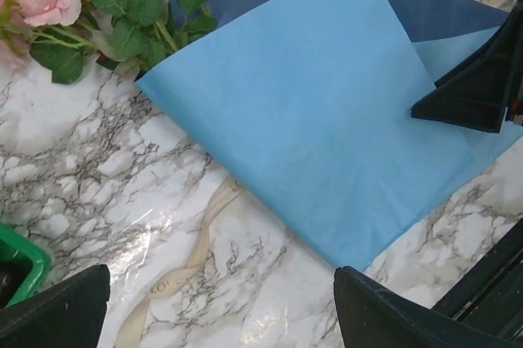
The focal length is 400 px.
If this photo were placed immediately to the right of another photo, would the pink rose near [47, 0] be closer to the join than to this photo's outer edge? yes
If the pink rose near [47, 0] were pushed directly away from the centre of the photo, which way would it move in the image, left or right? left
